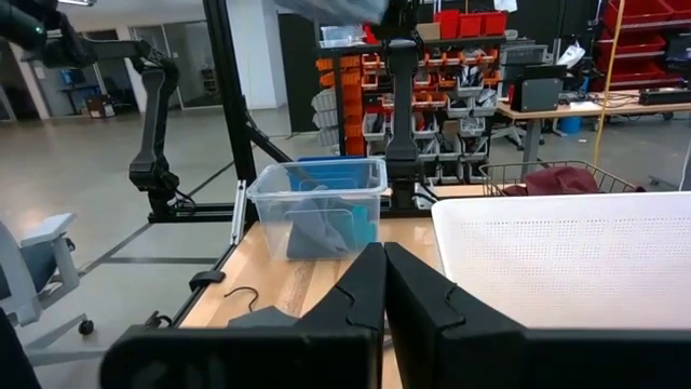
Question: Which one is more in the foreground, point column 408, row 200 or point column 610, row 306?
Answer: point column 610, row 306

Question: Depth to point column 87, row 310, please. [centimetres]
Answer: about 188cm

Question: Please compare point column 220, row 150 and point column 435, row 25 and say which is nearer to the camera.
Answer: point column 435, row 25

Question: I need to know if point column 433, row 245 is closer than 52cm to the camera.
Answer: no

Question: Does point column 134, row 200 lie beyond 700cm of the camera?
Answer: no

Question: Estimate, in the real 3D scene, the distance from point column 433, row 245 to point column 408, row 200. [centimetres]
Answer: about 15cm

